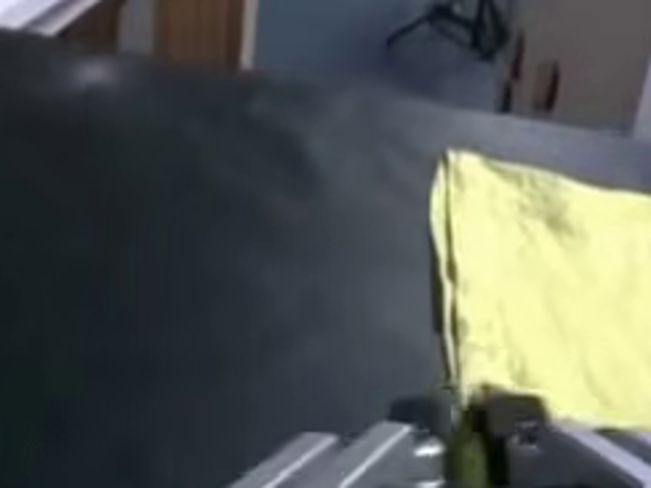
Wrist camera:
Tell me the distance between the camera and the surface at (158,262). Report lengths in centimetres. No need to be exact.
36 cm
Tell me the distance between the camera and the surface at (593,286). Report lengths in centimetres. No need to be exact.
38 cm
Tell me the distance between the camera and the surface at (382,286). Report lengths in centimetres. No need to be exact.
36 cm
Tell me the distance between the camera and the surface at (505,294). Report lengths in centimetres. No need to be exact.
37 cm
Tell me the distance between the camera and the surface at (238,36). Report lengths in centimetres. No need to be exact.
104 cm
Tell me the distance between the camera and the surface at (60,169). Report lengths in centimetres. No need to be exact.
41 cm
